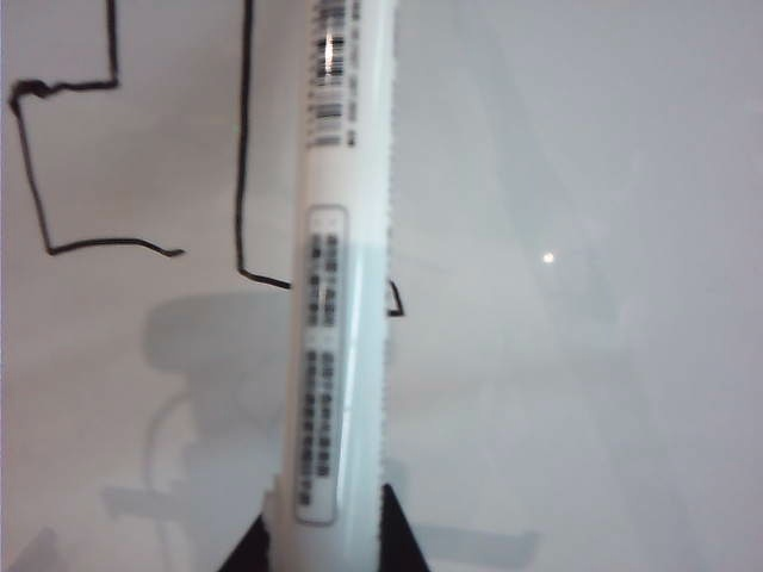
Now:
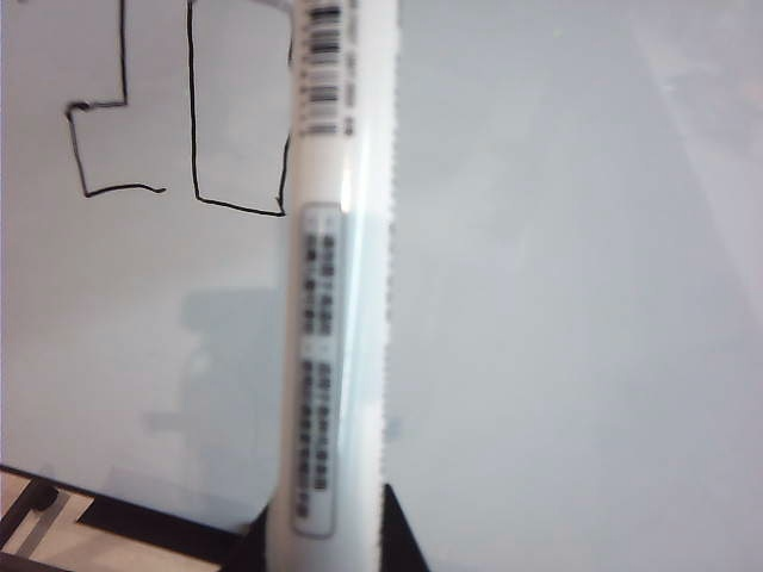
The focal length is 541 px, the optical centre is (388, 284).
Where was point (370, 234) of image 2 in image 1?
moved
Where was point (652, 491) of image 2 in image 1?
out of view
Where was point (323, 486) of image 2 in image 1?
moved
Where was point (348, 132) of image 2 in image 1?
moved
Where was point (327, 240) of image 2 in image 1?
moved
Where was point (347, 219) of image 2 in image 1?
moved
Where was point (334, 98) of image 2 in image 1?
moved
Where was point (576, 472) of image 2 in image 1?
out of view
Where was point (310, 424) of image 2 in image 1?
moved
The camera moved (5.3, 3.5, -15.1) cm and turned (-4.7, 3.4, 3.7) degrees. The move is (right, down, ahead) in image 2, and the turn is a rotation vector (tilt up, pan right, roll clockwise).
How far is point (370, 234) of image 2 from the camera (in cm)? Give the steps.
Match in image 1: it moved, so can't triangulate
Depth by eye ≈ 7.6 cm
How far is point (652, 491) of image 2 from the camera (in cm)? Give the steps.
Match in image 1: out of view, so can't triangulate
Depth by eye ≈ 40.6 cm
